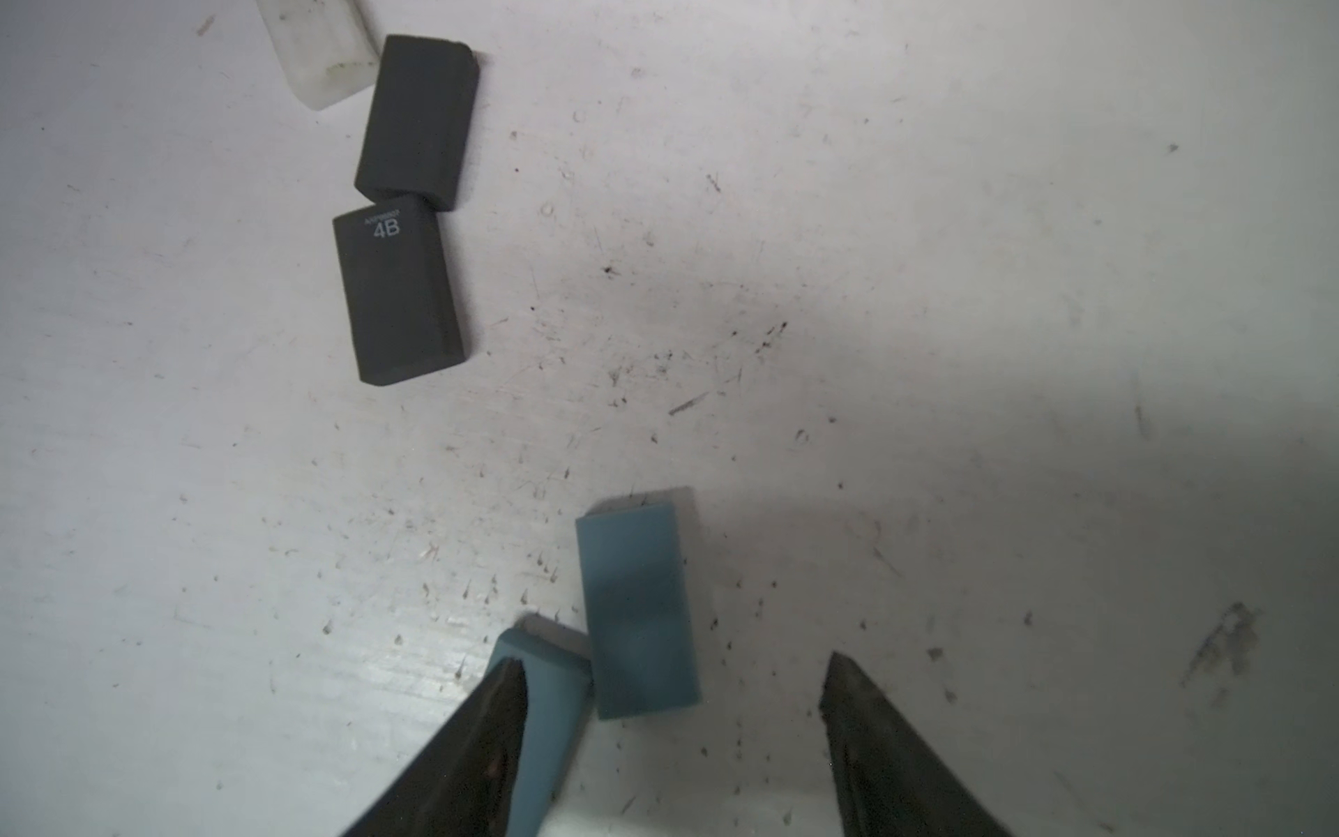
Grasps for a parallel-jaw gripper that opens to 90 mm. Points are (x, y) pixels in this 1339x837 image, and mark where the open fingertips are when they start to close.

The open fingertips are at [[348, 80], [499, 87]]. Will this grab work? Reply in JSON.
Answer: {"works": false, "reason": "off_balance"}

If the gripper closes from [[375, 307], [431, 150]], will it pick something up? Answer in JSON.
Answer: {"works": false, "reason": "too_narrow"}

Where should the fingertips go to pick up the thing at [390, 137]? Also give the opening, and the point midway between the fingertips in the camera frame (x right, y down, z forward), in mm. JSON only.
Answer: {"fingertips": [[320, 216], [496, 213]], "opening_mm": 52, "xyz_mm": [-77, -54, 137]}

